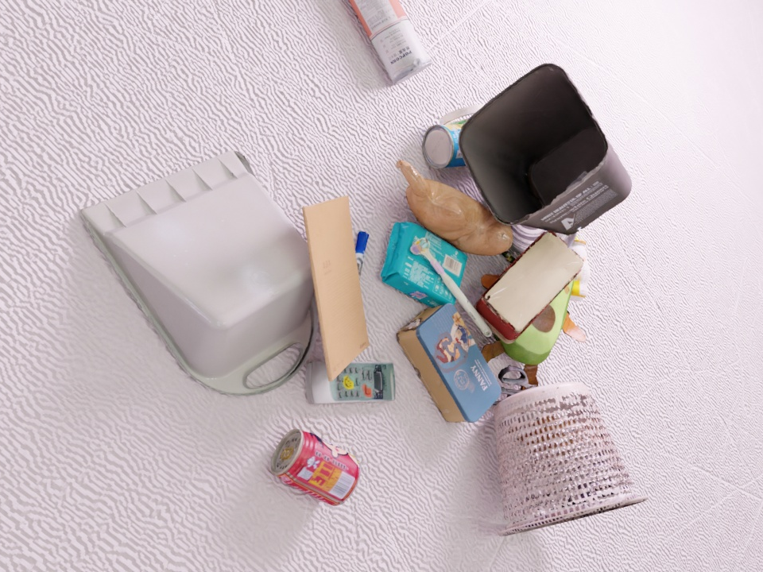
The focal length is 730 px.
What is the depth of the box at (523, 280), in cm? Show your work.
Edges: (490, 325), (569, 246)
Actual size across the view ~ 17.0 cm
Size in the image = sqrt((569 - 490)**2 + (325 - 246)**2) = 112 px
Depth = focal length * actual size / size in the image = 730 * 17.0 / 112 = 110.8 cm
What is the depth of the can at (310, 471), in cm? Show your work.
Edges: (276, 447), (355, 486)
Actual size across the view ~ 10.9 cm
Size in the image = sqrt((355 - 276)**2 + (486 - 447)**2) = 88 px
Depth = focal length * actual size / size in the image = 730 * 10.9 / 88 = 90.4 cm
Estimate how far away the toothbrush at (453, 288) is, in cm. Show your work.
Edges: (415, 241), (486, 338)
Actual size across the view ~ 17.8 cm
Size in the image = sqrt((486 - 415)**2 + (338 - 241)**2) = 120 px
Depth = focal length * actual size / size in the image = 730 * 17.8 / 120 = 108.3 cm
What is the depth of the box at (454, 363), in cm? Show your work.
Edges: (420, 312), (482, 416)
Actual size across the view ~ 17.9 cm
Size in the image = sqrt((482 - 420)**2 + (416 - 312)**2) = 121 px
Depth = focal length * actual size / size in the image = 730 * 17.9 / 121 = 108.0 cm
